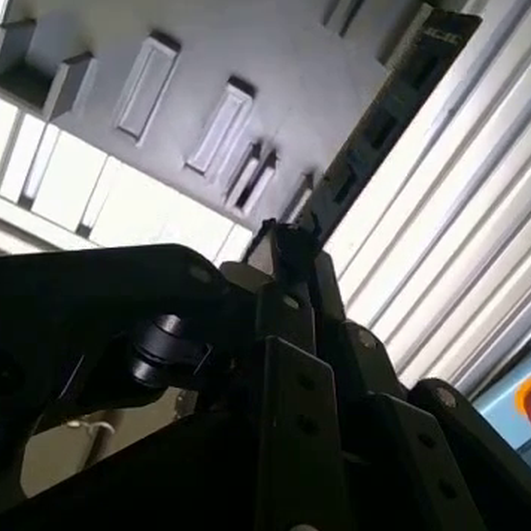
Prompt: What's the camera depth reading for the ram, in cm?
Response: Roughly 14.9 cm from the viewpoint.

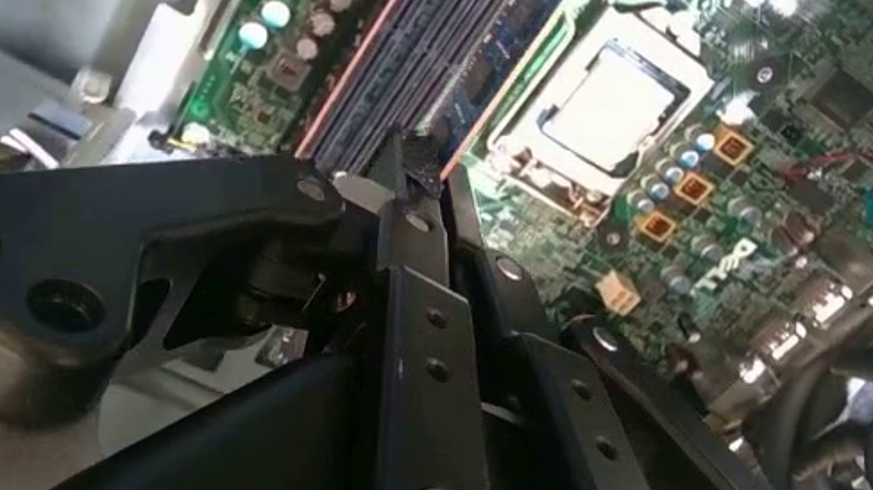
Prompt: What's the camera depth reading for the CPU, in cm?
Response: Roughly 23.0 cm from the viewpoint.

